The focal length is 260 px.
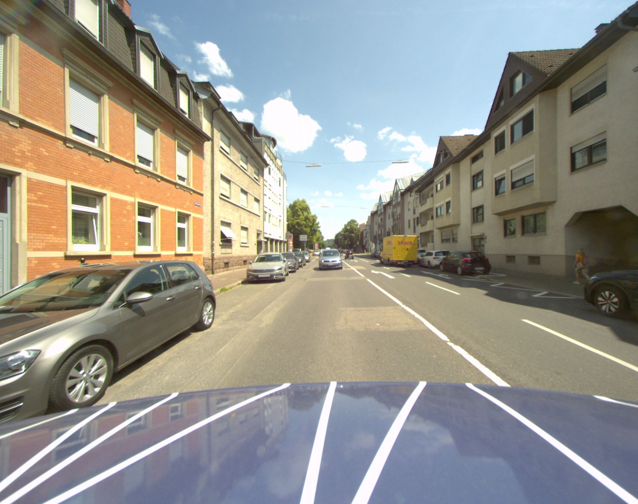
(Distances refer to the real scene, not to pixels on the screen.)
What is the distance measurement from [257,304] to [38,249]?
5.60 metres

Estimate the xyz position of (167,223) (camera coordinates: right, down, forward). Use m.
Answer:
(-6.61, -1.26, 12.00)

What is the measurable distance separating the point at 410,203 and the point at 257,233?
85.7 feet

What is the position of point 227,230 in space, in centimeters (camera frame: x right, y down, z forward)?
(-616, -145, 1845)

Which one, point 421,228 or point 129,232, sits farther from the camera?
point 421,228

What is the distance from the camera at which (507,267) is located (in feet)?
55.2

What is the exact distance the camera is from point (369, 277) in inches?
630

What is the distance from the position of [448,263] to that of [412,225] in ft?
79.7

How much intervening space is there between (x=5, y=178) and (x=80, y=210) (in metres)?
2.42

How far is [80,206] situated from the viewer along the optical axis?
29.0ft

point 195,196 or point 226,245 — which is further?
point 226,245

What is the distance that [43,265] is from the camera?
23.7 ft

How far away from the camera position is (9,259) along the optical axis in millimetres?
6614

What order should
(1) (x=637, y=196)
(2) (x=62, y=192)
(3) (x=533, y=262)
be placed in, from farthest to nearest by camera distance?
(3) (x=533, y=262), (1) (x=637, y=196), (2) (x=62, y=192)

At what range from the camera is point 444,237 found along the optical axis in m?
27.8

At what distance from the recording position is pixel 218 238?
1678 centimetres

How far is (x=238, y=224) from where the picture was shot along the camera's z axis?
20.3 meters

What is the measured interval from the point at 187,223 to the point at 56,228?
20.2 feet

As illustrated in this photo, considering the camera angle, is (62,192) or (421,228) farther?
(421,228)

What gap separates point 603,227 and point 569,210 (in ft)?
6.41

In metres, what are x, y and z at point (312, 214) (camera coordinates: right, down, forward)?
(-1.39, -9.77, 69.58)

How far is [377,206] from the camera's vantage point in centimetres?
6886

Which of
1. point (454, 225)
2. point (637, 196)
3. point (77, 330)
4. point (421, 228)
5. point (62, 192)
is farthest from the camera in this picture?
point (421, 228)
